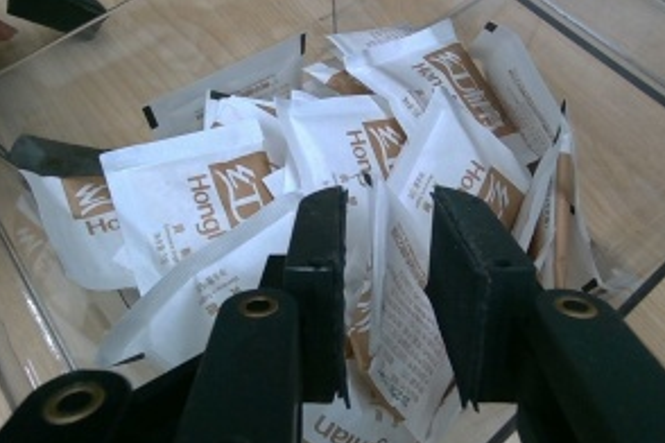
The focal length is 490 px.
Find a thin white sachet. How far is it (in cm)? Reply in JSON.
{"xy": [186, 179], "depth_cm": 15.1}
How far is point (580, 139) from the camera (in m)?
0.231
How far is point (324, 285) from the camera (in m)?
0.075
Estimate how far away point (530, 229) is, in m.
0.138
